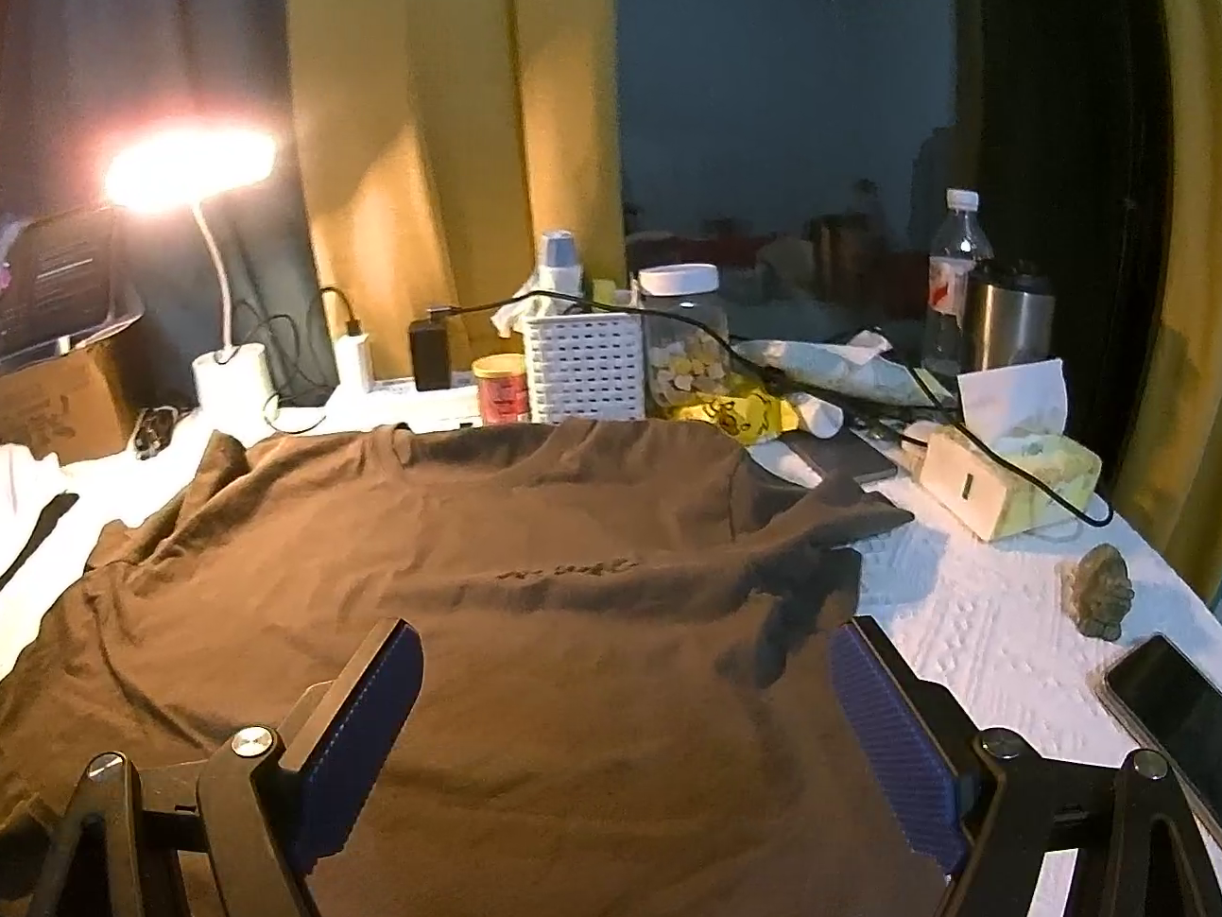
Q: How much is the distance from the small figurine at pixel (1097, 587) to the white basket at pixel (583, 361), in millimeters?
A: 400 mm.
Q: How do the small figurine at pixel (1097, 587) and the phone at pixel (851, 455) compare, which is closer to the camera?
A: The small figurine.
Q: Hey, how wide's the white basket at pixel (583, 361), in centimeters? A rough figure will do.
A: 9 cm.
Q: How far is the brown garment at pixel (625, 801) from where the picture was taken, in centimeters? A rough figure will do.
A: 20 cm.
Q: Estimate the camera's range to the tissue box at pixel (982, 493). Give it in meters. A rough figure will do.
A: 0.34 m.
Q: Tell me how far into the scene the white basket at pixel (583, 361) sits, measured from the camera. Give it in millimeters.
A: 462 mm.
